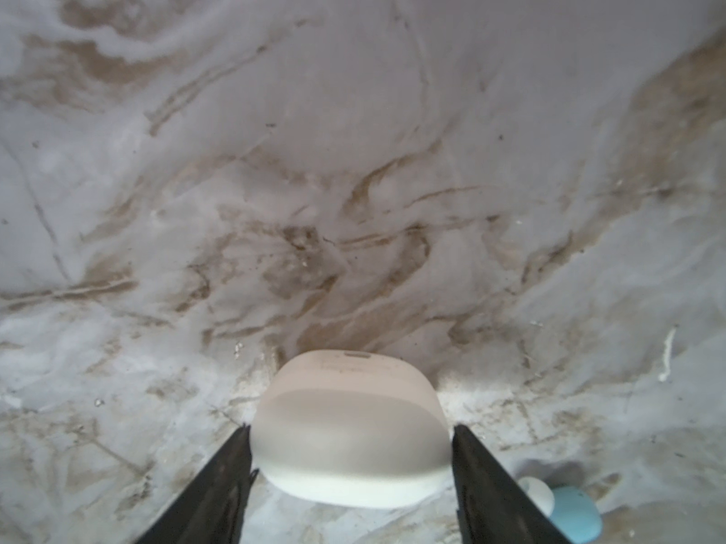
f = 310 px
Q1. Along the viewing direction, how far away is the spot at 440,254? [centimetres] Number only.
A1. 9.6

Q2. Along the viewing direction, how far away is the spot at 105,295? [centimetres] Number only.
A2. 10.3

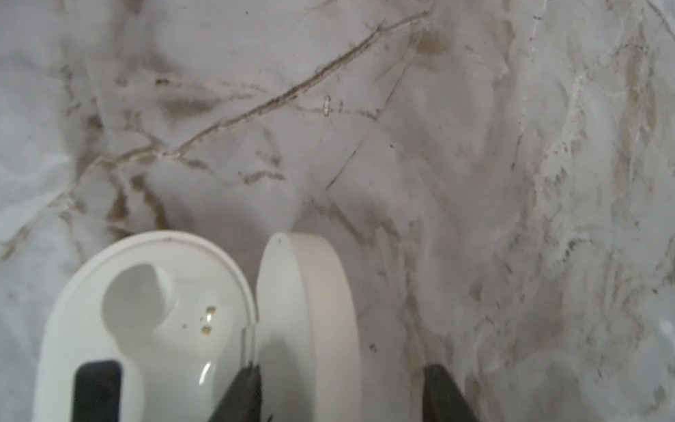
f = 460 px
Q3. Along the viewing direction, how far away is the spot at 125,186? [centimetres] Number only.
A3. 10.9

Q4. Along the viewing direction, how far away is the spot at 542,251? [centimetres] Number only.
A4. 15.9

